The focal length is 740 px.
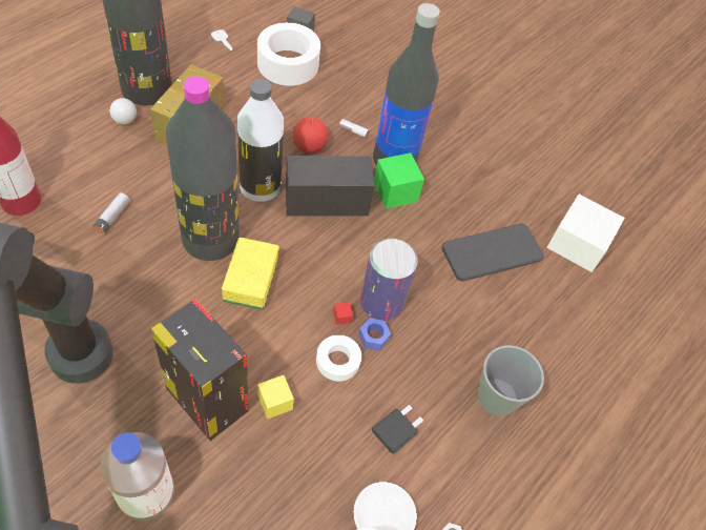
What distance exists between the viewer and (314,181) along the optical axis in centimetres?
111.2

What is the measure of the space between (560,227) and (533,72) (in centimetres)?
41.9

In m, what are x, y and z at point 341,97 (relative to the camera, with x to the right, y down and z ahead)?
(-0.020, -0.302, 1.326)

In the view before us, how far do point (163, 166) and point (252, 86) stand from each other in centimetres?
26.3

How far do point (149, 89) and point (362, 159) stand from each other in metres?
0.39

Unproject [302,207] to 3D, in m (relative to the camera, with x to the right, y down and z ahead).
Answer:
(-0.080, -0.090, 1.151)

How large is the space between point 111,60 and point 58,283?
0.65 meters

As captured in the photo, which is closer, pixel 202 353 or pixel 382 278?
pixel 202 353

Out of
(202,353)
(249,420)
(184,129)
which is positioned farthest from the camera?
(249,420)

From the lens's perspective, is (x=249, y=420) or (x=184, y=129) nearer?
(x=184, y=129)

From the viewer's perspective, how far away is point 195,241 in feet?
3.50

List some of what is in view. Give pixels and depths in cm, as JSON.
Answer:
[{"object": "box", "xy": [585, 232], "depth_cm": 113.6}, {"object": "bottle", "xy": [0, 154], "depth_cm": 100.4}, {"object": "cube", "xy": [275, 396], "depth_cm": 95.9}]

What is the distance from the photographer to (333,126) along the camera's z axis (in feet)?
4.21

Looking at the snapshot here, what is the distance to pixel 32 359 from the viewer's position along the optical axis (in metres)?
0.99

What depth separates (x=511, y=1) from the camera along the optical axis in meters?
1.53

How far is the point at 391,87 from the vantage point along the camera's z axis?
1.10m

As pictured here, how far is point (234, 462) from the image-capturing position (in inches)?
37.11

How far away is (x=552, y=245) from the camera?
1176 millimetres
